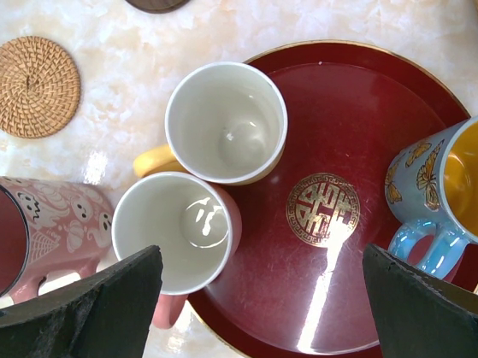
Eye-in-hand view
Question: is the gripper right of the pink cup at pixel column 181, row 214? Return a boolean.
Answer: True

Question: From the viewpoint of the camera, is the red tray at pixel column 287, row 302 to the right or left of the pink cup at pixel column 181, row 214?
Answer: Right

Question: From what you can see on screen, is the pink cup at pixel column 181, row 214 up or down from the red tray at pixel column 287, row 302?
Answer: Up

